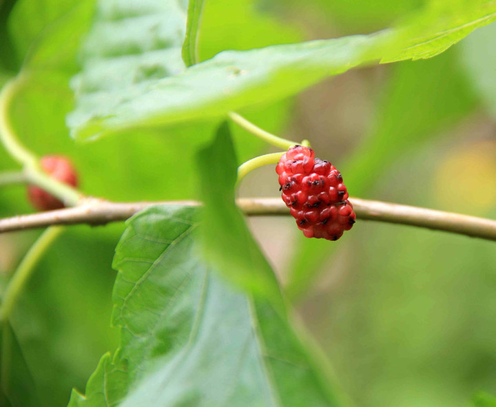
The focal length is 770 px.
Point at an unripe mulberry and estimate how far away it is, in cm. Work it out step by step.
Location: (315, 194)
Edges: (288, 149), (339, 237)
Size in the image = √((339 - 288)² + (237 - 149)²) = 102 px
Real size ≈ 1.6 cm
Distance from the camera = focal length × real size / size in the image = 770 × 1.6 / 102 = 12.1 cm
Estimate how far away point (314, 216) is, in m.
0.124
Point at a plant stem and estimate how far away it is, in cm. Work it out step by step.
Location: (261, 132)
Edges: (228, 113), (289, 147)
Size in the image = √((289 - 228)² + (147 - 113)²) = 70 px
Real size ≈ 1.2 cm
Distance from the camera = focal length × real size / size in the image = 770 × 1.2 / 70 = 13.2 cm
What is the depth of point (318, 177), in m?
0.124
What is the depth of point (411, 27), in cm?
9.4
